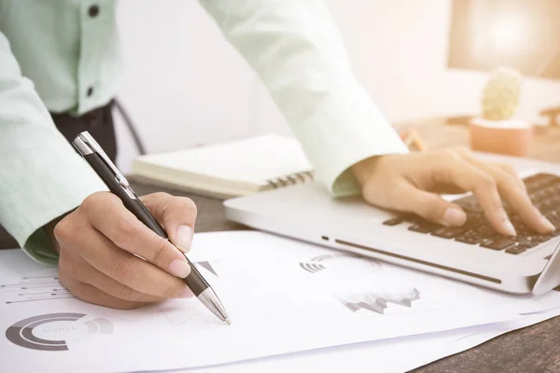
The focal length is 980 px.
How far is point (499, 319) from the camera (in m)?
0.591
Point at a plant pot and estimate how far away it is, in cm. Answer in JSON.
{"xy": [501, 136], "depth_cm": 98.9}
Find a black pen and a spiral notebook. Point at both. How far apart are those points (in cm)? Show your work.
Black pen: at (143, 214), depth ≈ 60.0 cm
Spiral notebook: at (229, 166), depth ≈ 88.5 cm
Offset in the image plane ≈ 5.2 cm
Depth offset = 88.5 − 60.0 = 28.5 cm
Total distance = √(offset in the image plane² + depth offset²) = √(5.2² + 28.5²) = 29.0 cm
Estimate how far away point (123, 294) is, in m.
0.594
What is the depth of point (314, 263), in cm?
67.5
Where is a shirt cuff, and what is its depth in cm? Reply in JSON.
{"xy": [346, 137], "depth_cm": 80.5}
